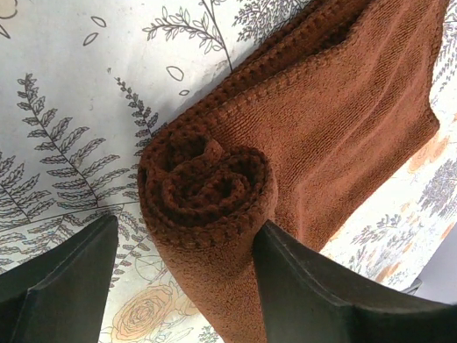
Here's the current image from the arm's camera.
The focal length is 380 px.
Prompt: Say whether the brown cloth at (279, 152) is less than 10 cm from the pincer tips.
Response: yes

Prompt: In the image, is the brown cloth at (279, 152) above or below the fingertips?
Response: above

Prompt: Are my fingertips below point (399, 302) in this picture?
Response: no

